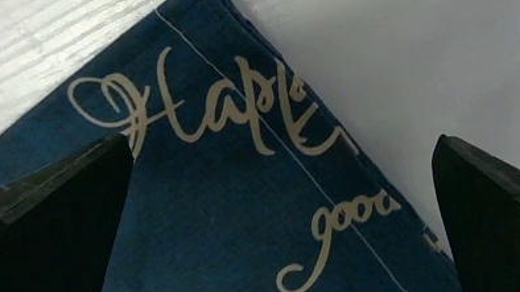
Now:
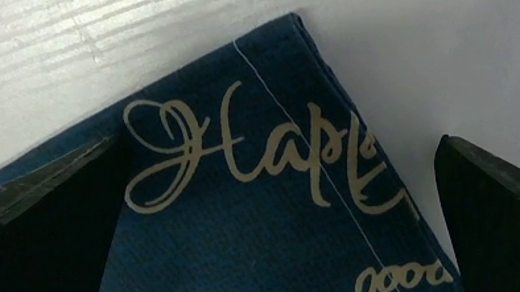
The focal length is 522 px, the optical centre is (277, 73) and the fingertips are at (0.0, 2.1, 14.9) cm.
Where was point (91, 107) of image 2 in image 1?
[39, 95]
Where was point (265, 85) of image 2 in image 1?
[193, 46]
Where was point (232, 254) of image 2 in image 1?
[192, 213]
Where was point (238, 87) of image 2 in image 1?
[169, 52]
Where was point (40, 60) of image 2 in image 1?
out of view
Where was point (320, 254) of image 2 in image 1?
[273, 201]
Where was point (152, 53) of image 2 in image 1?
[87, 36]
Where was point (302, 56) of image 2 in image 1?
[219, 12]
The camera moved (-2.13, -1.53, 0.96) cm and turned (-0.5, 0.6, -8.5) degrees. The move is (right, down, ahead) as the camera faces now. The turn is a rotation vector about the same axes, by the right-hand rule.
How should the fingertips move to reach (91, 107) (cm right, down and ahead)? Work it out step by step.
Same point in image 1: (39, 95)
Lens distortion: small
Corrected for the turn = (39, 95) rotated by (0.5, -0.6, 8.5) degrees = (32, 55)
Parallax in x = 32 - 91 = -59 px
Pixels from centre = 32 - 277 = -245 px
Depth = (focal length * move right - pixels from centre * move ahead) / parallax = (522 * (-2.13) - (-245) * 0.96) / (-59) = (-1111.86 - (-235.2)) / (-59) = -876.66 / (-59) = 14.9 cm
Right of the camera = (x - centre x) * depth / focal length = (91 - 277) * 14.9 / 522 = -5.3 cm
Down from the camera = (y - centre y) * depth / focal length = (107 - 73) * 14.9 / 522 = 1.0 cm
From the fingertips = (right, down, depth) - fingertips = (-5.3, 1.0, 14.9) - (0.0, 2.1, 14.9) = (-5.3, -1.1, 0.0) cm
Between the fingers? no
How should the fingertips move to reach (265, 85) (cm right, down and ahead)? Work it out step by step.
Same point in image 1: (193, 46)
Lens distortion: small
Corrected for the turn = (193, 46) rotated by (0.5, -0.6, 8.5) degrees = (193, 29)
Parallax in x = 193 - 265 = -72 px
Pixels from centre = 193 - 277 = -84 px
Depth = (focal length * move right - pixels from centre * move ahead) / parallax = (522 * (-2.13) - (-84) * 0.96) / (-72) = (-1111.86 - (-80.64)) / (-72) = -1031.22 / (-72) = 14.3 cm
Right of the camera = (x - centre x) * depth / focal length = (265 - 277) * 14.3 / 522 = -0.3 cm
Down from the camera = (y - centre y) * depth / focal length = (85 - 73) * 14.3 / 522 = 0.3 cm
From the fingertips = (right, down, depth) - fingertips = (-0.3, 0.3, 14.3) - (0.0, 2.1, 14.9) = (-0.3, -1.8, -0.6) cm
Between the fingers? maybe
